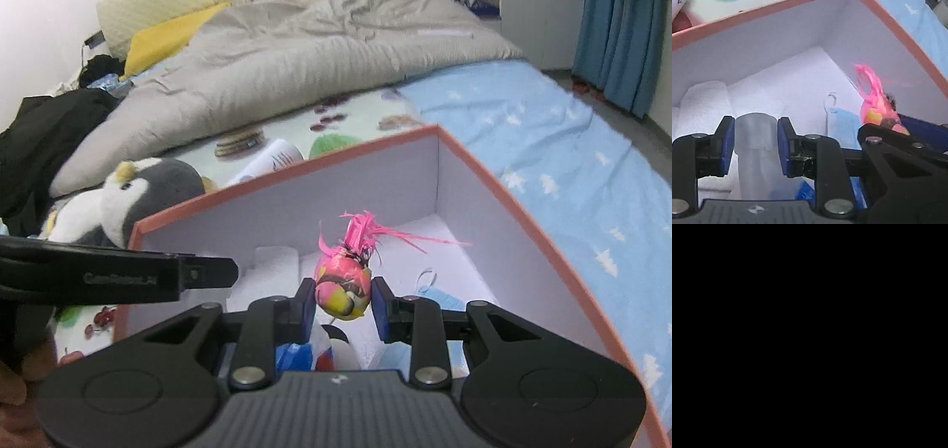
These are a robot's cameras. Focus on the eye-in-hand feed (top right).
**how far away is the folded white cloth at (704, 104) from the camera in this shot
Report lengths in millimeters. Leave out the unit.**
269

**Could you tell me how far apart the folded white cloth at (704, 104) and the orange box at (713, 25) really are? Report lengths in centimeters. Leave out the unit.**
10.4

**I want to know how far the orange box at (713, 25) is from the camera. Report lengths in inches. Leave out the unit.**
7.5

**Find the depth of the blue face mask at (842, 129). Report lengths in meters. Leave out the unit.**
0.333

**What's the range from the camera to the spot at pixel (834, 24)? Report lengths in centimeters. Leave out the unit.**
34.8

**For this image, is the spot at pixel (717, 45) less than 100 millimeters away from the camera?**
No.

